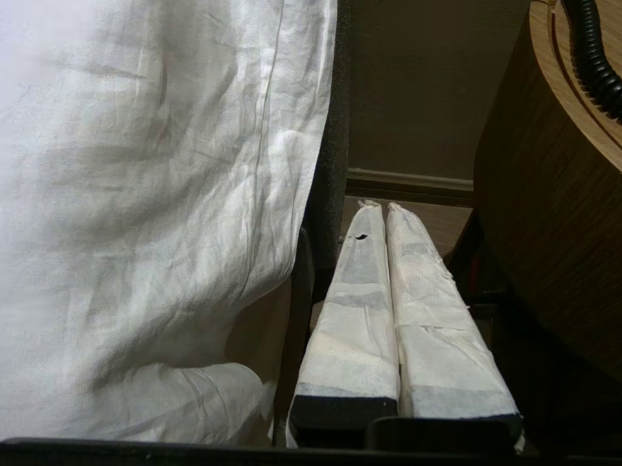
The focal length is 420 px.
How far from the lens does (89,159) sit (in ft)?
0.524

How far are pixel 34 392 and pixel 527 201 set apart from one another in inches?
11.46

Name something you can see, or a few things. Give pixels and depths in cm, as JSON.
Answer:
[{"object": "white bedding", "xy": [122, 213], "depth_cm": 16.9}]

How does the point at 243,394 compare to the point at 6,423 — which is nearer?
the point at 6,423

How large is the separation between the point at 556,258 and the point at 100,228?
0.884 feet

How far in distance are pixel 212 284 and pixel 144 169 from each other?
57 mm

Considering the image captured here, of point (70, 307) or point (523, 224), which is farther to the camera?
point (523, 224)

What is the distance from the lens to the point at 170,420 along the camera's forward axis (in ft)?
0.583

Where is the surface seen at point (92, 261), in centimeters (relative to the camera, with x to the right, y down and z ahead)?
(-7.8, 1.0, 15.9)

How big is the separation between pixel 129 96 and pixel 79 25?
29 mm

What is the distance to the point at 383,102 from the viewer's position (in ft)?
2.321

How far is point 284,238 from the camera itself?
0.247m

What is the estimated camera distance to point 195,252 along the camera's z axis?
0.642 feet

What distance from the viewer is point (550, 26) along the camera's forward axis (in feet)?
0.877

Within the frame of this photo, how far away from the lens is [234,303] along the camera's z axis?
0.218 m

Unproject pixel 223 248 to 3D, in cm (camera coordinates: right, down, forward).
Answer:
(-4.0, 0.7, 20.7)

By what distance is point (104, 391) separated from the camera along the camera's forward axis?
15.6 centimetres

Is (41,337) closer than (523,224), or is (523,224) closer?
(41,337)
